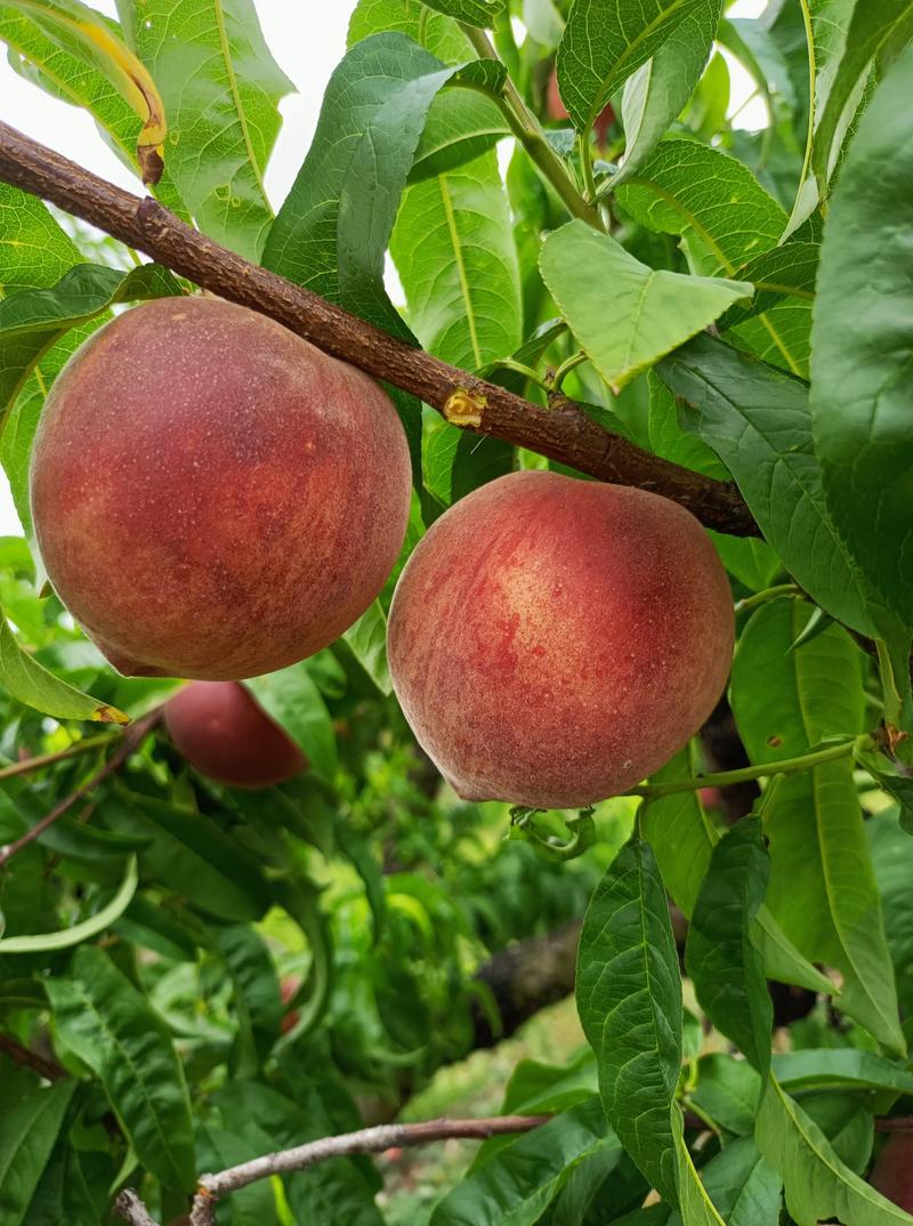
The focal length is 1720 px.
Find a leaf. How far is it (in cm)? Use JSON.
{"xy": [815, 806], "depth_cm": 42.6}
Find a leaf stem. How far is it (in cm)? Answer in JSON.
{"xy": [748, 772], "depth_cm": 37.1}
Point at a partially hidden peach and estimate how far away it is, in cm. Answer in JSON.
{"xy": [215, 492], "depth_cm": 30.9}
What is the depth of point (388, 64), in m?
0.332
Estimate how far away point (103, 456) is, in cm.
30.9
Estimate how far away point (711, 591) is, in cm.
34.4
